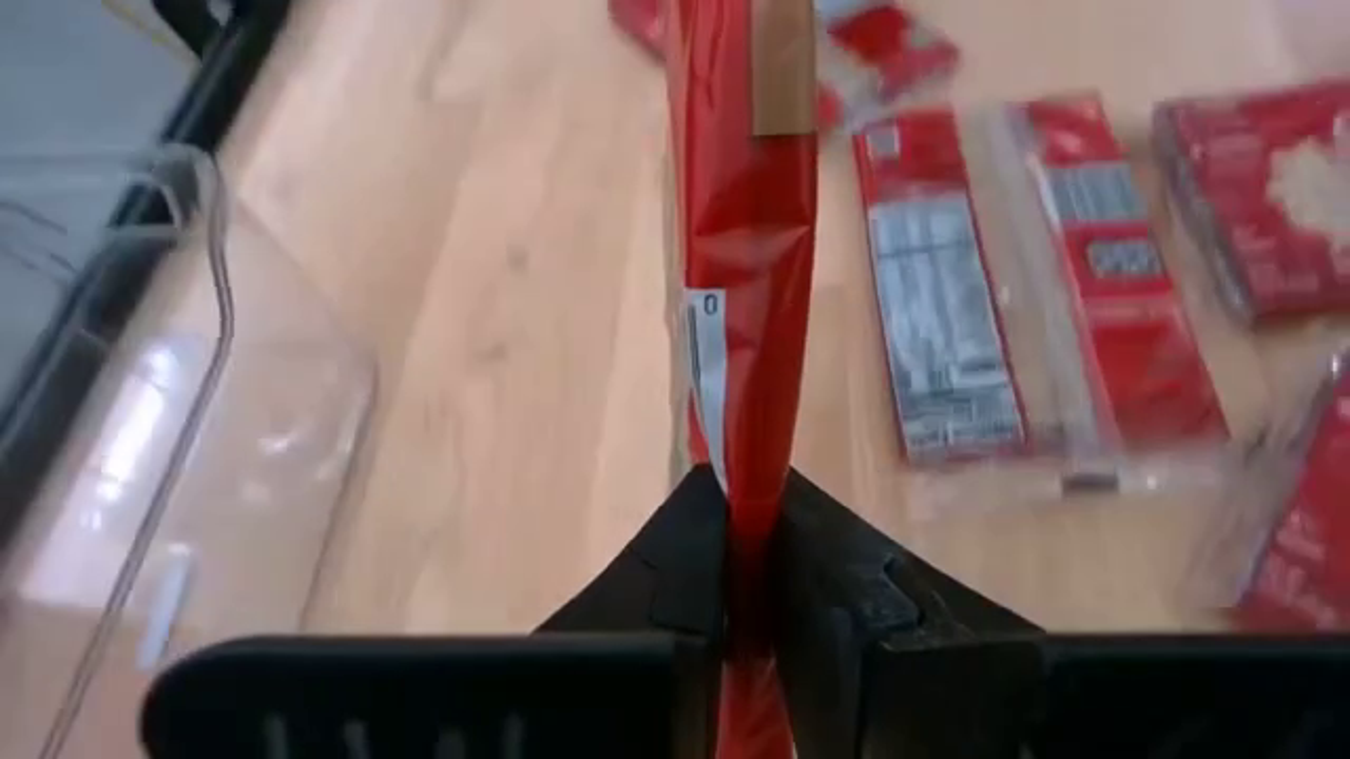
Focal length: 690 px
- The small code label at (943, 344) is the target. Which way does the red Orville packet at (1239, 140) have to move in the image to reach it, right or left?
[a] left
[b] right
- a
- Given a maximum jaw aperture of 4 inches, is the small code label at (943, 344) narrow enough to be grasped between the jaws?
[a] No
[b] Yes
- b
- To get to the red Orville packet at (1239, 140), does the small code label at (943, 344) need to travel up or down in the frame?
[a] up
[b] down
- a
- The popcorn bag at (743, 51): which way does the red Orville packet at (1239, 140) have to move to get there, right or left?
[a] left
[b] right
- a
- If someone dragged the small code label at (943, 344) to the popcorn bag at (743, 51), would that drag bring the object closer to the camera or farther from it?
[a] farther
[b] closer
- b
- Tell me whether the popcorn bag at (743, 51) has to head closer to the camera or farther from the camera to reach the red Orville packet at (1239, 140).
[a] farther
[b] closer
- a
